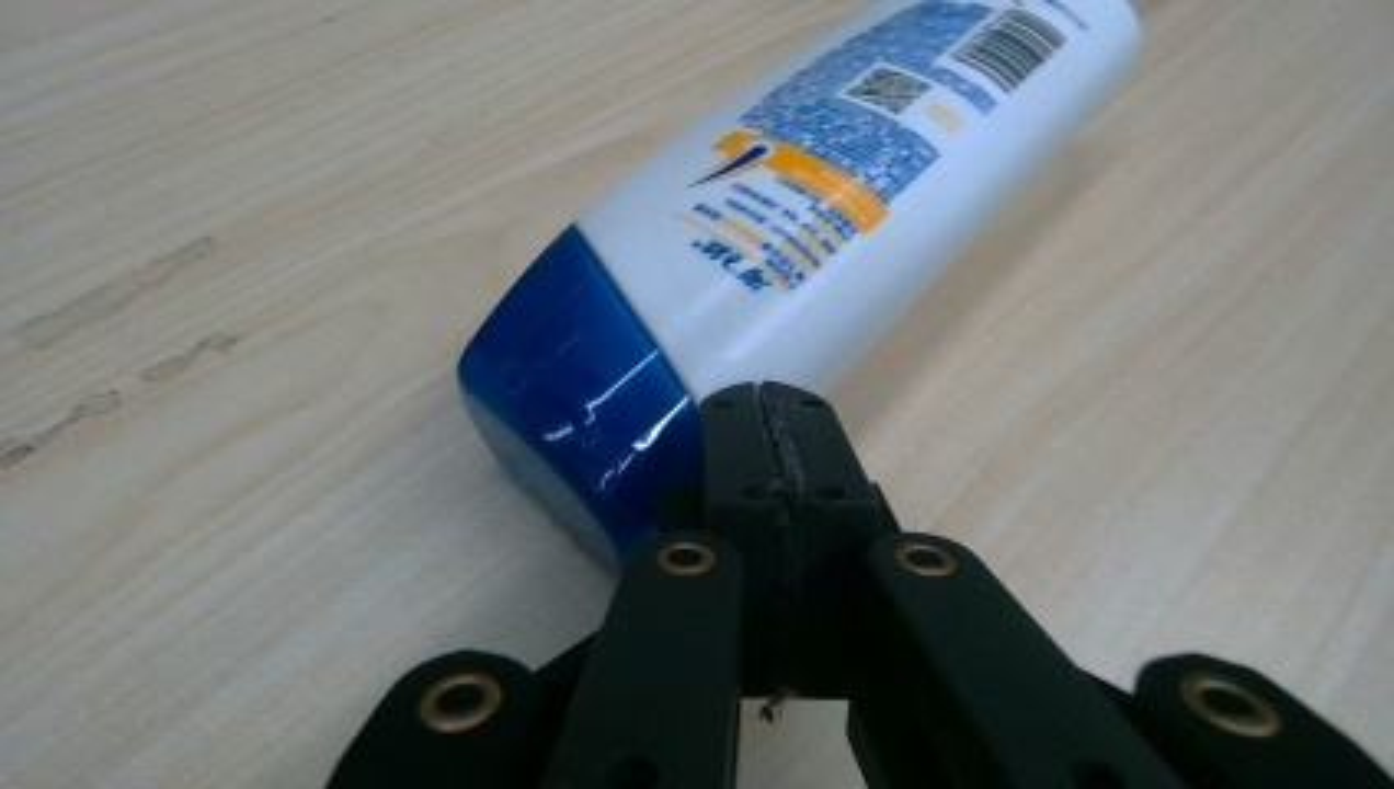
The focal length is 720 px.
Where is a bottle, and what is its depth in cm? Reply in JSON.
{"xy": [823, 198], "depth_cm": 12.0}
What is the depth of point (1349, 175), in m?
0.18
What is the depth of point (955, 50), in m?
0.14
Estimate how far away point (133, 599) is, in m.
0.12
